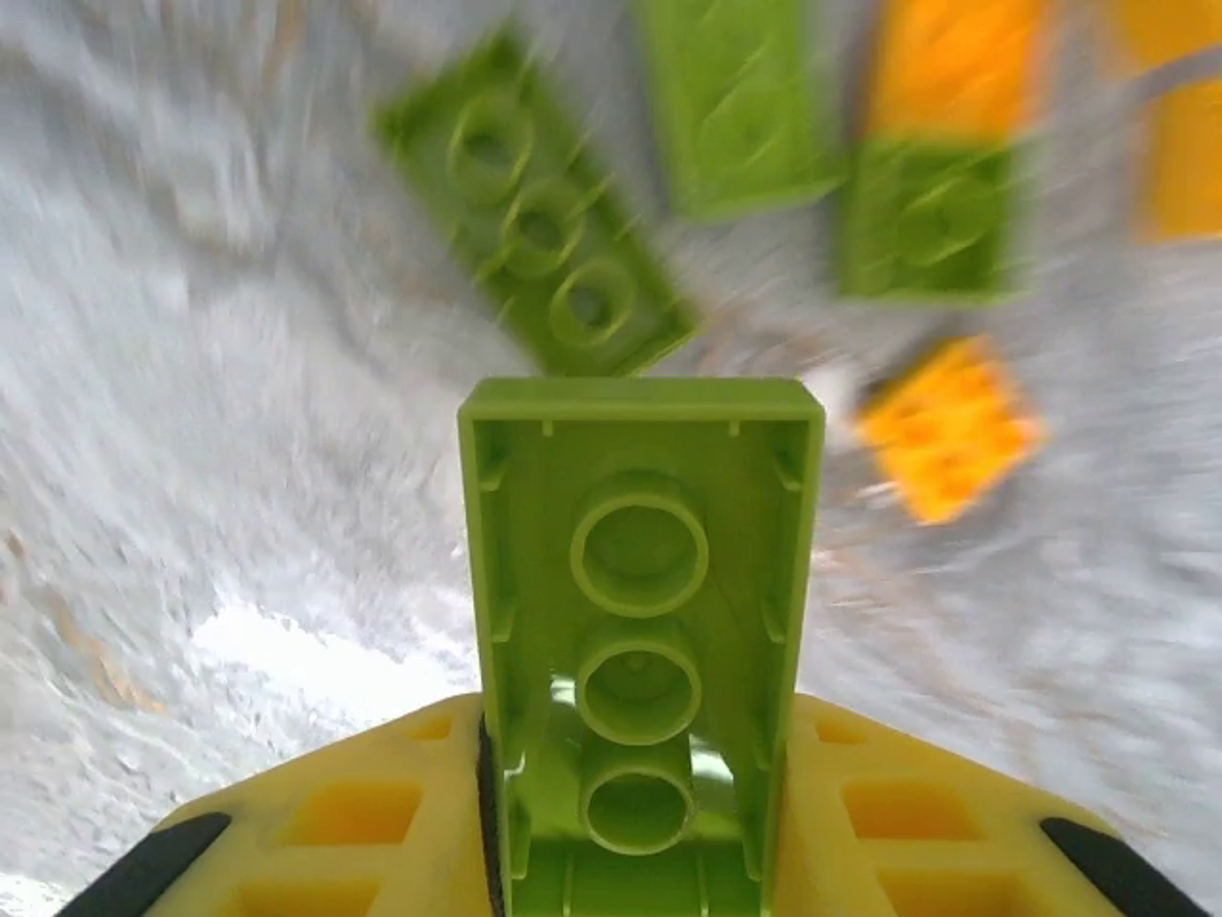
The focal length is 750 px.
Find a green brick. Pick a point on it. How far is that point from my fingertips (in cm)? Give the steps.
Where the fingertips would meet: at (630, 741), depth: about 9.3 cm
Green brick: at (930, 201), depth: about 14.6 cm
Ahead = object depth - fingertip depth = 14.6 - 9.3 = 5.3 cm
Right of the fingertips: about 6.0 cm
Down from the fingertips: about -8.6 cm
Total distance = sqrt(ahead^2 + right^2 + down^2) = sqrt(5.3^2 + 6.0^2 + (-8.6)^2) = 11.7 cm
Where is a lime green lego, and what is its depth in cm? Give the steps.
Location: (642, 507)
Edges: (480, 647), (797, 647)
Size in pixels = 797 - 480 = 317 px
Physical size: about 3.1 cm
Distance from the camera = focal length * physical size / size in pixels = 750 * 3.1 / 317 = 7.3 cm
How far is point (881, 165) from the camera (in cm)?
14.3
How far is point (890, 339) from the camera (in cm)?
17.1
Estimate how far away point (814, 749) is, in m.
0.07
